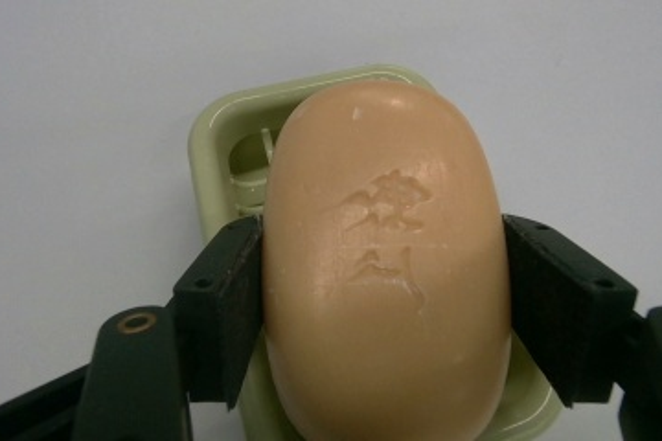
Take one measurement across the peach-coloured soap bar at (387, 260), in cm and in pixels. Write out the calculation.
True size ≈ 5.1 cm
Edges: (263, 260), (506, 260)
Size in the image = 506 - 263 = 243 px
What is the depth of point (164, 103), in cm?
16.7
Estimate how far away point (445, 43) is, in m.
0.19
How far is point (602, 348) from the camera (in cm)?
6.7
